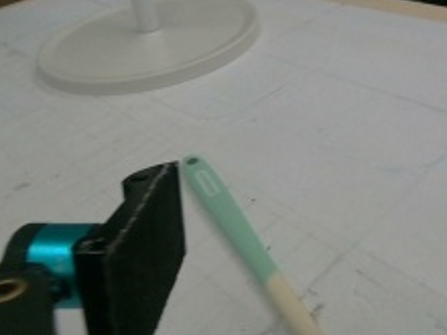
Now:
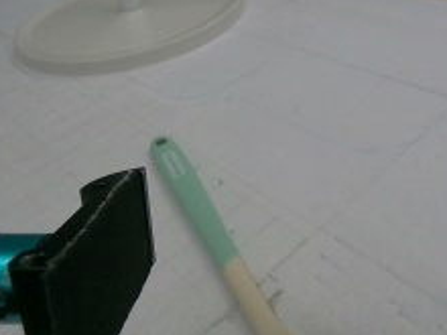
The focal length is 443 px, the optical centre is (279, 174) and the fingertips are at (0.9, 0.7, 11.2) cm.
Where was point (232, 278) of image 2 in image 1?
[274, 292]
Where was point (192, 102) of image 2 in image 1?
[217, 122]
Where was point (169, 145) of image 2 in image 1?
[200, 164]
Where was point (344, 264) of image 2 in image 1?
[380, 279]
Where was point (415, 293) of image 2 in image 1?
out of view
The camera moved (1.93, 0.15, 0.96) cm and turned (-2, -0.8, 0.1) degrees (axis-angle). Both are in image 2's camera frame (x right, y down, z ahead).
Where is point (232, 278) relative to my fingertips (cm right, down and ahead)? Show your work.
Match in image 1: (274, 292)
Lens distortion: small
With the camera's turn undone = (274, 292) rotated by (2, 0.8, -0.1) degrees = (280, 276)
Parallax in x = 280 - 232 = 48 px
Pixels from centre = 280 - 279 = 1 px
Depth = (focal length * move right - pixels from centre * move ahead) / parallax = (443 * 1.93 - 1 * 0.96) / 48 = (854.99 - 0.96) / 48 = 854.03 / 48 = 17.8 cm
Right of the camera = (x - centre x) * depth / focal length = (232 - 279) * 17.8 / 443 = -1.9 cm
Down from the camera = (y - centre y) * depth / focal length = (278 - 174) * 17.8 / 443 = 4.2 cm
Offset = (right, down, depth) - fingertips = (-1.9, 4.2, 17.8) - (0.9, 0.7, 11.2) = (-2.8, 3.5, 6.6) cm
If I closed now, would that point be between the fingertips? no
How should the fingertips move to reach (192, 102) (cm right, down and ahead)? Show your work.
Match in image 1: (217, 122)
Lens distortion: small
With the camera's turn undone = (217, 122) rotated by (2, 0.8, -0.1) degrees = (223, 106)
Parallax in x = 223 - 192 = 31 px
Pixels from centre = 223 - 279 = -56 px
Depth = (focal length * move right - pixels from centre * move ahead) / parallax = (443 * 1.93 - (-56) * 0.96) / 31 = (854.99 - (-53.76)) / 31 = 908.75 / 31 = 29.3 cm
Right of the camera = (x - centre x) * depth / focal length = (192 - 279) * 29.3 / 443 = -5.8 cm
Down from the camera = (y - centre y) * depth / focal length = (102 - 174) * 29.3 / 443 = -4.8 cm
Offset = (right, down, depth) - fingertips = (-5.8, -4.8, 29.3) - (0.9, 0.7, 11.2) = (-6.7, -5.5, 18.1) cm
If I closed now, would that point be between the fingertips? no
